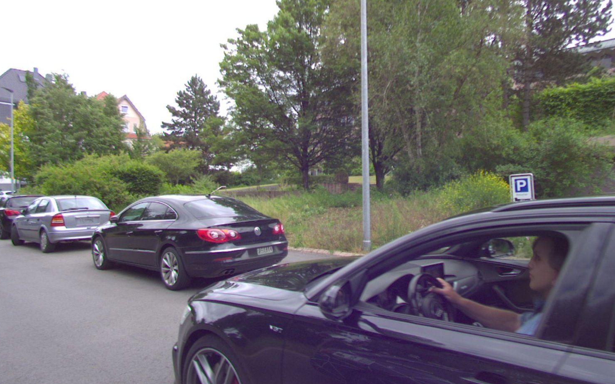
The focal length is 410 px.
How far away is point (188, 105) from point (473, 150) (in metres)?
38.0

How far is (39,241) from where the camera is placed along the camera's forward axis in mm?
10894

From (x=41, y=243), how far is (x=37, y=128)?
1112 inches

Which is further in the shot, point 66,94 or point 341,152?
point 66,94

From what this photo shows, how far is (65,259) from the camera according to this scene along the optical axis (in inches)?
382

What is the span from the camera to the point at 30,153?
1312 inches

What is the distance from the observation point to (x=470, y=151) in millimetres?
13998

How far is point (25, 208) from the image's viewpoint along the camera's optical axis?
12.0m

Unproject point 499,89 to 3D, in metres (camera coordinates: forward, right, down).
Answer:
(13.76, 6.53, -3.38)

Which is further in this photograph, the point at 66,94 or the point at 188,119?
the point at 188,119

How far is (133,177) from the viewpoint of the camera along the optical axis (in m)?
24.8

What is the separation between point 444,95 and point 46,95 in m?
36.5

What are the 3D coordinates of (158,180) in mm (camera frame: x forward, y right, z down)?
(25511, -9042, -707)

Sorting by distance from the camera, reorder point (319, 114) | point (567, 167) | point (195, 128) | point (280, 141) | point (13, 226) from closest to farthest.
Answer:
point (567, 167)
point (13, 226)
point (319, 114)
point (280, 141)
point (195, 128)

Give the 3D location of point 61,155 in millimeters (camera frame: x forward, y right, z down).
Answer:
(33934, -19748, -2840)

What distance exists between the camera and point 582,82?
1865cm

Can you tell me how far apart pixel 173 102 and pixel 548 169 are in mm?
40533

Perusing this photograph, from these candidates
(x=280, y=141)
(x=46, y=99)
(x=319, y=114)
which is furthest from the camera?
(x=46, y=99)

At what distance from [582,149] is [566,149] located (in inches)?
19.9

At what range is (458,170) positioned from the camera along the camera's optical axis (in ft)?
40.3

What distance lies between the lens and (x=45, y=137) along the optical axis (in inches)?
1385

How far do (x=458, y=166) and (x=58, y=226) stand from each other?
36.4 ft
